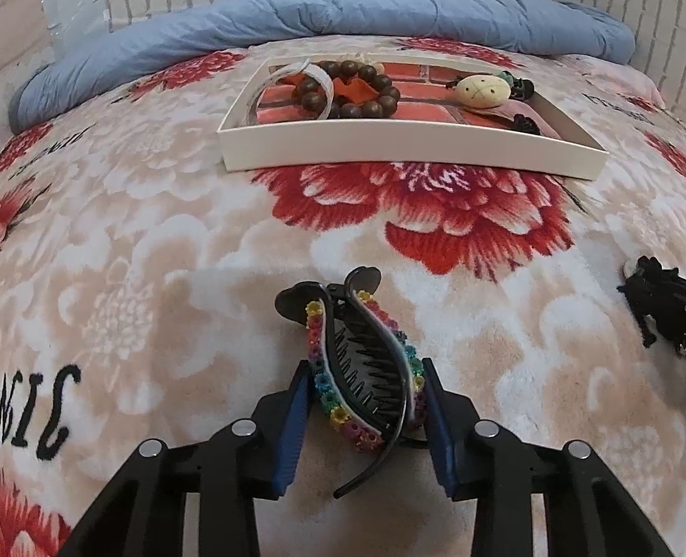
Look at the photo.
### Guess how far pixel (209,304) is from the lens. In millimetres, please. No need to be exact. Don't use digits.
one hundred forty-nine millimetres

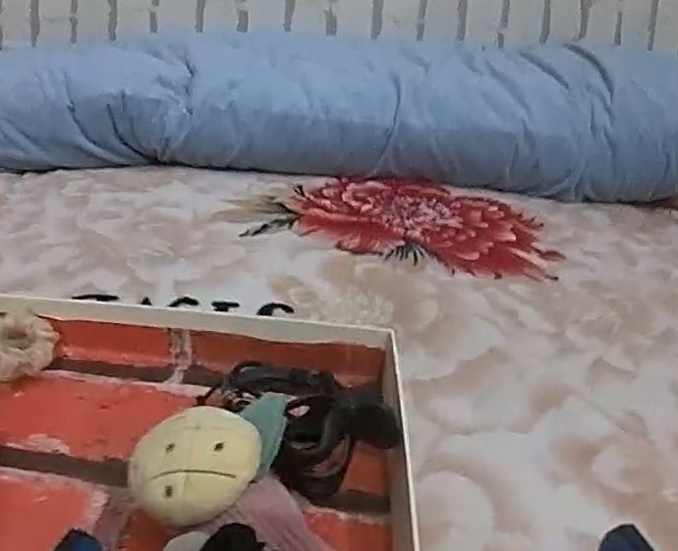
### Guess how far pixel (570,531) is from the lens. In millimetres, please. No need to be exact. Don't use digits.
two hundred thirty-six millimetres

